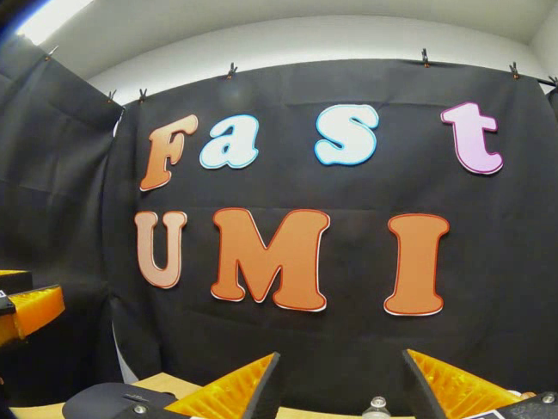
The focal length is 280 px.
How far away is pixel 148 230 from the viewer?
0.882m

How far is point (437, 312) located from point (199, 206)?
0.761m

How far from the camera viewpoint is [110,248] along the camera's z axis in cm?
91.3

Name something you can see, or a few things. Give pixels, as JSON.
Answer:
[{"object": "rice cooker", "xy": [104, 406]}]

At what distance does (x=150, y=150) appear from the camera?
96.0 centimetres

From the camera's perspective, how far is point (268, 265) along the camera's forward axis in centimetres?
72.7

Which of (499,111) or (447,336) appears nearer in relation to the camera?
(447,336)

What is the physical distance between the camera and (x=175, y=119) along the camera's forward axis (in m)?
0.965

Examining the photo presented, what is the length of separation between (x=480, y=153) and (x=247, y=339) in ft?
3.007

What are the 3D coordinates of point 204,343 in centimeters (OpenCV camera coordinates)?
(-26.1, 46.8, 75.8)

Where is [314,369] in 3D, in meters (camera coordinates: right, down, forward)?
(0.076, 0.496, 0.632)

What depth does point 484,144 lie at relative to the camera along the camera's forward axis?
2.028 feet

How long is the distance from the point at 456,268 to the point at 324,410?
604 mm

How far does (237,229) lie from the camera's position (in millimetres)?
778

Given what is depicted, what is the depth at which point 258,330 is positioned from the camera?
708mm

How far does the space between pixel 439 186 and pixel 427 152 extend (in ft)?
0.376

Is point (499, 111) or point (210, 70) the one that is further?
point (210, 70)

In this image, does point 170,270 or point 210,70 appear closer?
point 170,270
